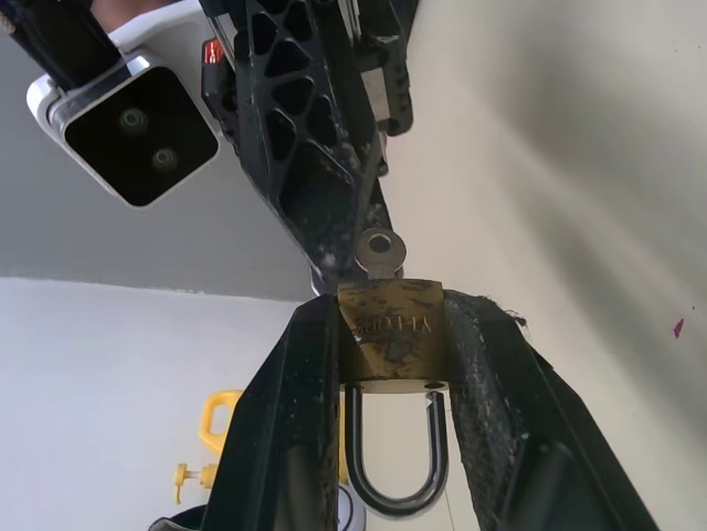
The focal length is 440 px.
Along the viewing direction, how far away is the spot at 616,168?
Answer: 187mm.
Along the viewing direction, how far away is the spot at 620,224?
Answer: 182mm.
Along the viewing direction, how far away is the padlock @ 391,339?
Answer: 87mm.
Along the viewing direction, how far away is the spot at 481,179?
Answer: 312mm.
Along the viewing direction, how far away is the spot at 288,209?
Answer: 91mm.
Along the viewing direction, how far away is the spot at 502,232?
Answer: 275mm.
